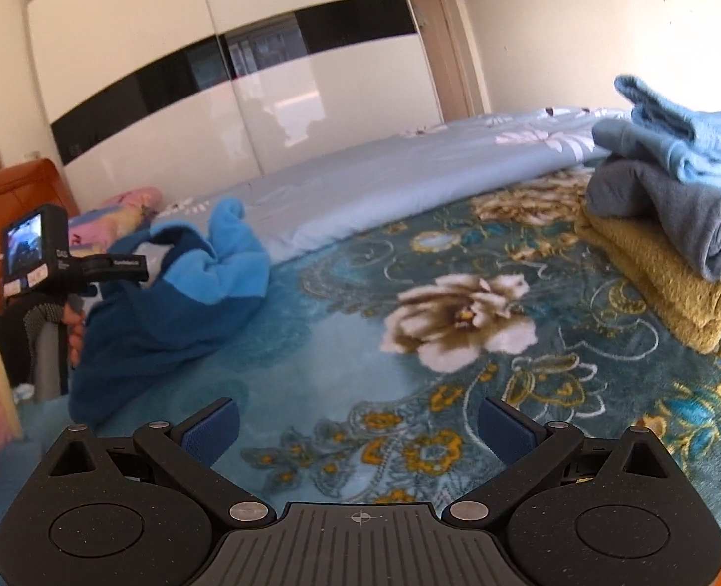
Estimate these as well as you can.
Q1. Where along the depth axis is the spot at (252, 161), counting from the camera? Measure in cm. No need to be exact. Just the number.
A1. 180

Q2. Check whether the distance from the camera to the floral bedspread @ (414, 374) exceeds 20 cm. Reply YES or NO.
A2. YES

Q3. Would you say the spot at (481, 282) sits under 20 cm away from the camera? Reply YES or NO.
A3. NO

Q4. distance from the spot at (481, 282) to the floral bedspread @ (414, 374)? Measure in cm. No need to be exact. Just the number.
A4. 15

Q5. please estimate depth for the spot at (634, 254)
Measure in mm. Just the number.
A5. 259

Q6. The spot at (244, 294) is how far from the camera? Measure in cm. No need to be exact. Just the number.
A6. 45

